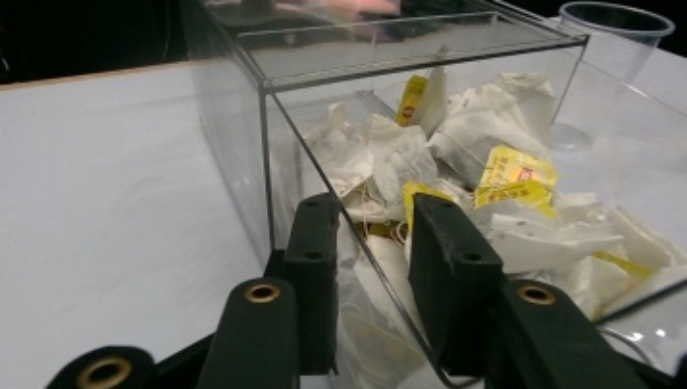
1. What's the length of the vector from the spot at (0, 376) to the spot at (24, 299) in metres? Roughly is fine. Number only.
0.04
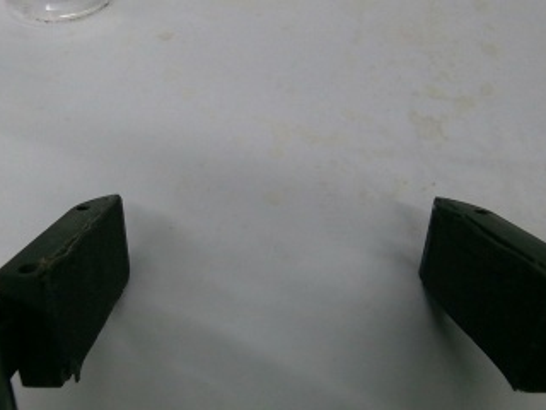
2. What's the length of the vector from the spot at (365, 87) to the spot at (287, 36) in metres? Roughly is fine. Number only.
0.04
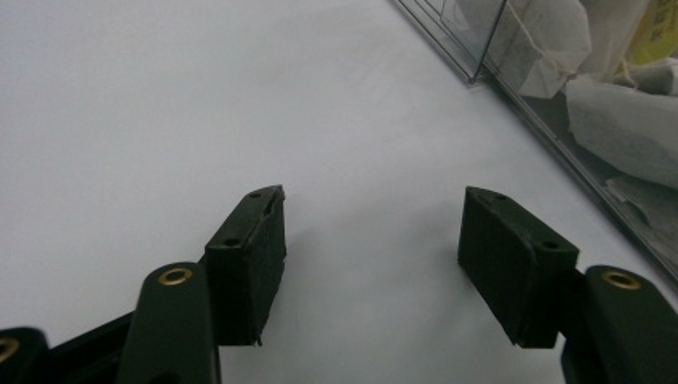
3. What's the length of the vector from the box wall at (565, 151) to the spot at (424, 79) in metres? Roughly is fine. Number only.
0.06
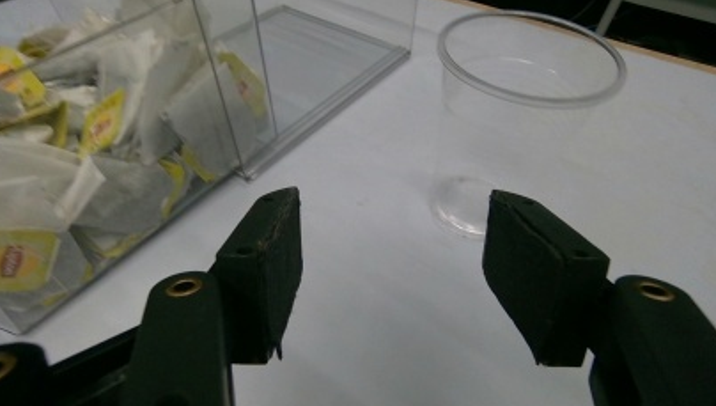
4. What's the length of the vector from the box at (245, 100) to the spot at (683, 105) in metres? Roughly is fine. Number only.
0.32
